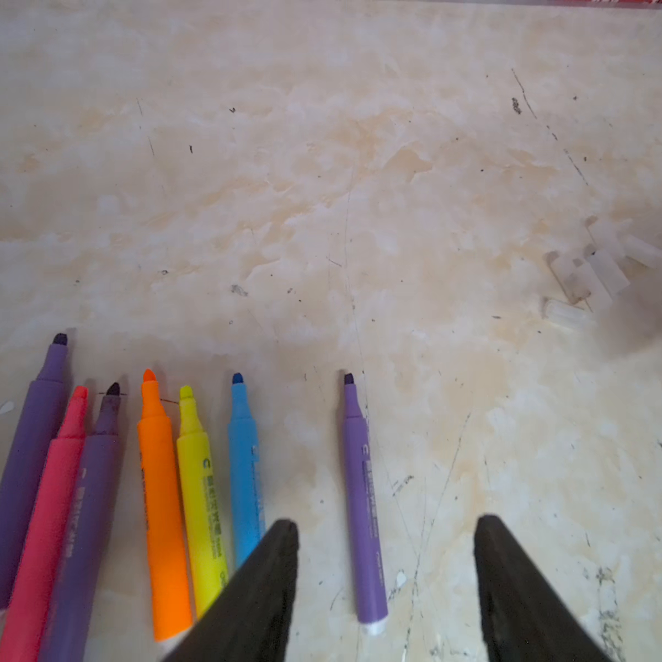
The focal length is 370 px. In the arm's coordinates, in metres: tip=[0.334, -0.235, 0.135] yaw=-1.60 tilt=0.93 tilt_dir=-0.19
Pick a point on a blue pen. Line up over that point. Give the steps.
Blue pen: pixel (248, 508)
Where the gripper would land: (338, 526)
Offset right in the picture ≈ -0.047 m
Offset up in the picture ≈ 0.008 m
Picture right, in the arm's axes = (cos(yaw), sin(yaw)) = (cos(-1.60), sin(-1.60)) = (-0.029, -1.000)
Picture up, in the arm's axes = (-sin(yaw), cos(yaw)) = (1.000, -0.029)
Move = offset right * picture right + offset up * picture up = -0.047 * (-0.029, -1.000) + 0.008 * (1.000, -0.029) = (0.009, 0.047) m
New position = tip + move = (0.334, -0.235) + (0.009, 0.047) = (0.343, -0.188) m
Length of the move = sqrt(0.009^2 + 0.047^2) = 0.048 m
Lined up to begin with (within 0.02 m)? 0.048 >= 0.02, so no
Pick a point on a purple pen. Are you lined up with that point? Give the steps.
Purple pen: pixel (369, 587)
Where the gripper would land: (338, 526)
Offset right in the picture ≈ 0.016 m
Offset up in the picture ≈ -0.026 m
Picture right, in the arm's axes = (cos(yaw), sin(yaw)) = (cos(-1.60), sin(-1.60)) = (-0.029, -1.000)
Picture up, in the arm's axes = (-sin(yaw), cos(yaw)) = (1.000, -0.029)
Move = offset right * picture right + offset up * picture up = 0.016 * (-0.029, -1.000) + (-0.026) * (1.000, -0.029) = (-0.026, -0.015) m
New position = tip + move = (0.334, -0.235) + (-0.026, -0.015) = (0.308, -0.250) m
Length of the move = sqrt((-0.026)^2 + (-0.015)^2) = 0.030 m
Lined up (within 0.02 m)? 0.030 >= 0.02, so no
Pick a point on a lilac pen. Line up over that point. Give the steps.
Lilac pen: pixel (90, 518)
Where the gripper would land: (338, 526)
Offset right in the picture ≈ -0.117 m
Offset up in the picture ≈ 0.004 m
Picture right, in the arm's axes = (cos(yaw), sin(yaw)) = (cos(-1.60), sin(-1.60)) = (-0.029, -1.000)
Picture up, in the arm's axes = (-sin(yaw), cos(yaw)) = (1.000, -0.029)
Move = offset right * picture right + offset up * picture up = -0.117 * (-0.029, -1.000) + 0.004 * (1.000, -0.029) = (0.007, 0.117) m
New position = tip + move = (0.334, -0.235) + (0.007, 0.117) = (0.341, -0.118) m
Length of the move = sqrt(0.007^2 + 0.117^2) = 0.117 m
Lined up to begin with (within 0.02 m)? 0.117 >= 0.02, so no
